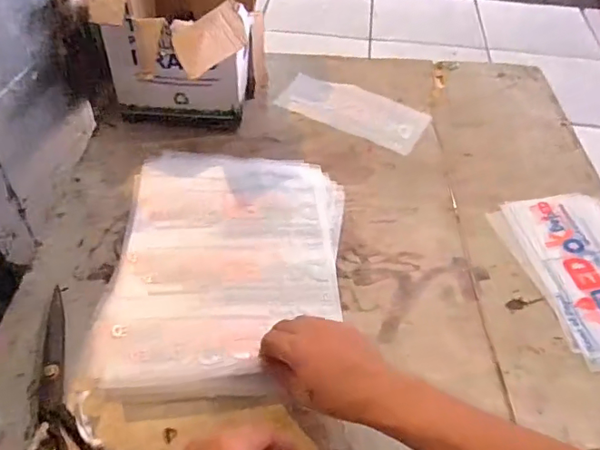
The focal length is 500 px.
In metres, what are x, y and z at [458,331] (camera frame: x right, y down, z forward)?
(0.182, 0.122, 0.588)

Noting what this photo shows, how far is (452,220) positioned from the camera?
2.322 feet

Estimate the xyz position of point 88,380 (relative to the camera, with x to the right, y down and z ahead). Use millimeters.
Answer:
(-214, 158, 500)

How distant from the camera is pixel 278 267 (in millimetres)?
608

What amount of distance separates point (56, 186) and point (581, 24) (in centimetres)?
174.1

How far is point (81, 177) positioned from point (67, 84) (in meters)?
0.170

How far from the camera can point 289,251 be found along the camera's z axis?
0.628 meters

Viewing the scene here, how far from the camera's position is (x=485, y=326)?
0.595 meters

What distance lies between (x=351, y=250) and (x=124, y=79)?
1.334 feet

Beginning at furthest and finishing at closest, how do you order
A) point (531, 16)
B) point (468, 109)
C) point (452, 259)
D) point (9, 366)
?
point (531, 16) → point (468, 109) → point (452, 259) → point (9, 366)

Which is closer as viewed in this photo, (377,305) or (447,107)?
(377,305)

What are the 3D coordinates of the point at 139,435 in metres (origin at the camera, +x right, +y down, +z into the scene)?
(-0.154, 0.202, 0.476)

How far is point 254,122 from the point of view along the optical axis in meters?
0.807

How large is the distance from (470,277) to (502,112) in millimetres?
335

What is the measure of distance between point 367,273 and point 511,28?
1629 millimetres

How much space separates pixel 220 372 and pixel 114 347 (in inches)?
4.61

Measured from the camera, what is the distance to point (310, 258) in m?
0.631

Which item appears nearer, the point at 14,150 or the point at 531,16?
the point at 14,150

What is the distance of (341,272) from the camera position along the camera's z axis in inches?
25.06

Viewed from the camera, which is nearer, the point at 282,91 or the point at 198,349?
the point at 198,349

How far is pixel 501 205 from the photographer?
72.3cm

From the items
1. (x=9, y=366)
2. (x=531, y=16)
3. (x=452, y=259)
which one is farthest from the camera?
(x=531, y=16)

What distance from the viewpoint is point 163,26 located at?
0.654 metres
